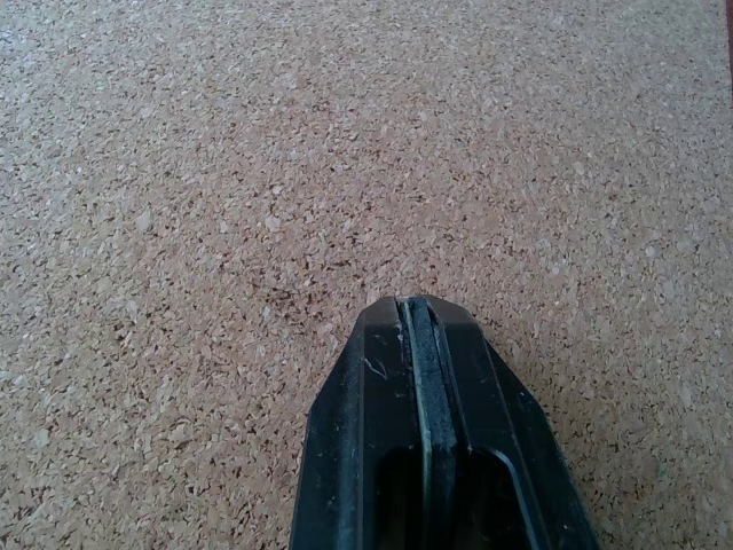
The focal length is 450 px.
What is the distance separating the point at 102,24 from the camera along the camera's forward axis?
150 mm

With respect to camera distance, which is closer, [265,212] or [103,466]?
[103,466]

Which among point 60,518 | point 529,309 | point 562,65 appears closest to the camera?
point 60,518

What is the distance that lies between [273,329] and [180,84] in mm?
87

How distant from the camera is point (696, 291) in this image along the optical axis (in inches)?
4.54

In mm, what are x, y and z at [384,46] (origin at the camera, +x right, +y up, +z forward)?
(6, 77, 150)

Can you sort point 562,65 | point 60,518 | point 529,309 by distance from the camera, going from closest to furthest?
point 60,518 → point 529,309 → point 562,65

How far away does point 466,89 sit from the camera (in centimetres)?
14.3

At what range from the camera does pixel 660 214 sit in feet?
0.411

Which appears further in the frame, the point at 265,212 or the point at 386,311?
the point at 265,212

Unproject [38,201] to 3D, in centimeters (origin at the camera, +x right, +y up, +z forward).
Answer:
(-8.7, 2.0, 11.9)

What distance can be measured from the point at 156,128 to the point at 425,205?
3.19 inches

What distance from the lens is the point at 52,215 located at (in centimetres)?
11.7

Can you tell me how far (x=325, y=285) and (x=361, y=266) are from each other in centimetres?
1.0

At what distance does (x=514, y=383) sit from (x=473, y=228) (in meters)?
0.058

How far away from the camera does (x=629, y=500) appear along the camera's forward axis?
0.093 m

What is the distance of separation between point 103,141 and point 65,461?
0.086 m

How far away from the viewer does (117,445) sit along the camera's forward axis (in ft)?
0.306

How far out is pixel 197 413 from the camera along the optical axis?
3.81 inches

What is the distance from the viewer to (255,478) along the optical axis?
9.1cm

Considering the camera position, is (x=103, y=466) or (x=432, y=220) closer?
(x=103, y=466)

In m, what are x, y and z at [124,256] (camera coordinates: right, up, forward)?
(-0.061, 0.005, 0.112)
